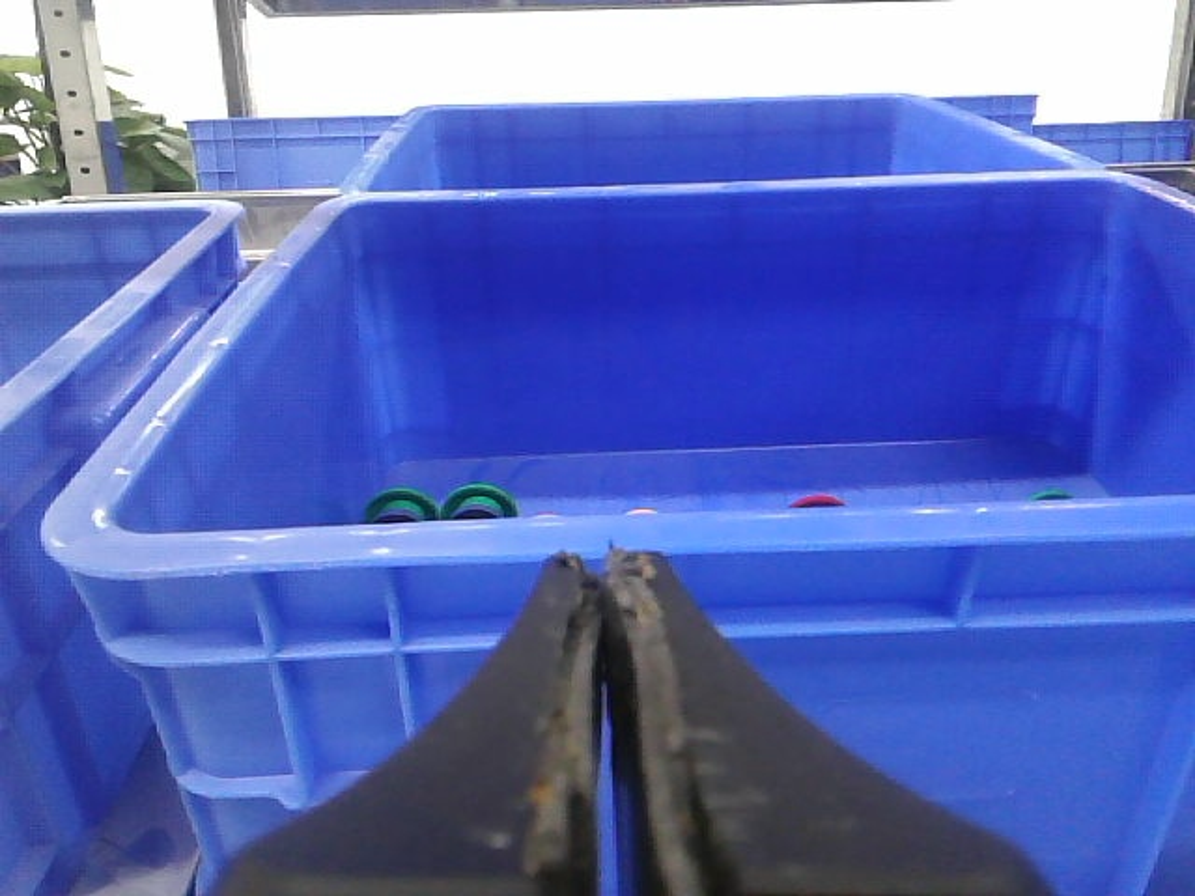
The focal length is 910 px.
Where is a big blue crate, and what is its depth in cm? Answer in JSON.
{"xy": [604, 144], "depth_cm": 80.6}
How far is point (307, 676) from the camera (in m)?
0.223
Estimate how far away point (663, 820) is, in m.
0.070
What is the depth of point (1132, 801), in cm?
25.6
